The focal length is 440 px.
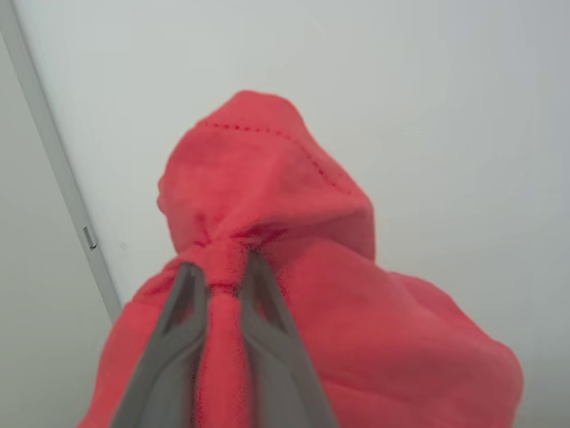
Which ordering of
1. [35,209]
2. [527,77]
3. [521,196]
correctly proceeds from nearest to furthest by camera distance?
[527,77] → [521,196] → [35,209]

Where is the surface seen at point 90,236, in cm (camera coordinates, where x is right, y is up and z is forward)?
(-27.3, -3.1, 59.6)

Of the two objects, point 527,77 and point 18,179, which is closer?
point 527,77

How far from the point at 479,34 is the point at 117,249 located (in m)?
0.514

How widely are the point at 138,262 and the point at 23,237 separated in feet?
0.562

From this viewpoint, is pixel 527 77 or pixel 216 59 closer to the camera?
pixel 527 77

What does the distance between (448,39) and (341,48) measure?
0.313ft

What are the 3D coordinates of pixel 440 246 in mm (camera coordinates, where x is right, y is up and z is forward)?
(169, -36, 501)

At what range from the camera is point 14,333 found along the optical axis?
47.3 centimetres

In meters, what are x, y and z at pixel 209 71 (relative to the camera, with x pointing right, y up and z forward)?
(-0.083, 0.155, 0.483)

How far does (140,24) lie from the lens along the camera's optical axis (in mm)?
479

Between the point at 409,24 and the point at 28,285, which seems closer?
the point at 409,24

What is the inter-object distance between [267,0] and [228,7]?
0.041m

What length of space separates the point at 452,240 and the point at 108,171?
1.409ft

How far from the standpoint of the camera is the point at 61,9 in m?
0.493

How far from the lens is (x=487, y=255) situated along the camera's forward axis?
492 millimetres

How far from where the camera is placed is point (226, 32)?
461 millimetres

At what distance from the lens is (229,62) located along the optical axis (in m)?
0.473

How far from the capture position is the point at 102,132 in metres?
0.547

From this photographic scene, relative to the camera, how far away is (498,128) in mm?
438

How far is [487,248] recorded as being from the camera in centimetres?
48.9

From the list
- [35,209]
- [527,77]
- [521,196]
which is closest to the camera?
[527,77]

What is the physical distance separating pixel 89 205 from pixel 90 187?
3.1cm
